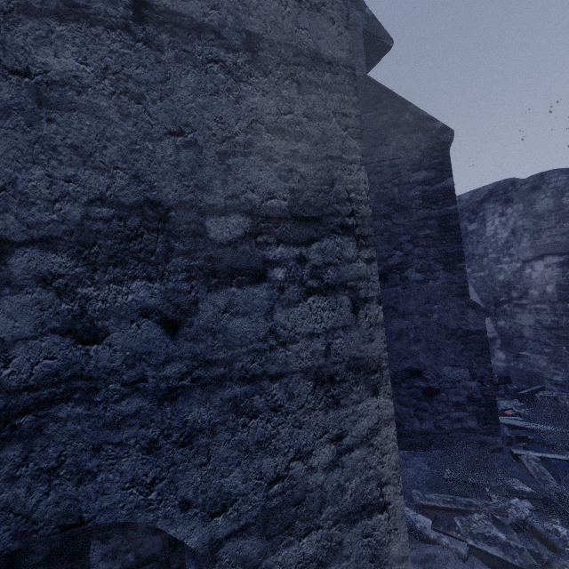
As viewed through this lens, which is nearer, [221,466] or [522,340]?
[221,466]

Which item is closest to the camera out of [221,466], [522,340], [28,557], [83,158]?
[83,158]

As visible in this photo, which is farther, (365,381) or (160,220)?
(365,381)

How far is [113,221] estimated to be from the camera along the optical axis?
121cm

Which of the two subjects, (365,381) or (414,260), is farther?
(414,260)

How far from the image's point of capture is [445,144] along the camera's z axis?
14.3 feet

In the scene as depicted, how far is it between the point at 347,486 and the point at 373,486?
0.20 meters

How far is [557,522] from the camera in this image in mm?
2729

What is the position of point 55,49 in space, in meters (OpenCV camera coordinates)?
(-0.93, -0.95, 1.16)

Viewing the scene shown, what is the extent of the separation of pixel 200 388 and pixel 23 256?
0.88 meters

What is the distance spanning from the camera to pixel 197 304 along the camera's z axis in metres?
1.33

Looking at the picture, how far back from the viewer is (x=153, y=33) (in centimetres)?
131

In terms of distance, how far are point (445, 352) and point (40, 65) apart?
520 centimetres

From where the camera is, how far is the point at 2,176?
1.07 metres

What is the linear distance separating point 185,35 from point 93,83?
0.50 meters

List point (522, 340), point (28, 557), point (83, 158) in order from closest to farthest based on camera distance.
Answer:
point (83, 158) < point (28, 557) < point (522, 340)

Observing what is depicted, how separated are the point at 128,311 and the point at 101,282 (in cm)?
16

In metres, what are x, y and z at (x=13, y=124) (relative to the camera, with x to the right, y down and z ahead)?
(-1.04, -0.61, 1.09)

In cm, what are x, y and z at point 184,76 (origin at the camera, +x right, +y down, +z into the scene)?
(-48, -99, 136)

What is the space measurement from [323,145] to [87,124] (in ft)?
3.79

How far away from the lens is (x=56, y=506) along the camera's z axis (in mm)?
1094

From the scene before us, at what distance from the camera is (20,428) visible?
106cm

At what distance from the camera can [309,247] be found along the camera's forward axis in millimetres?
1588
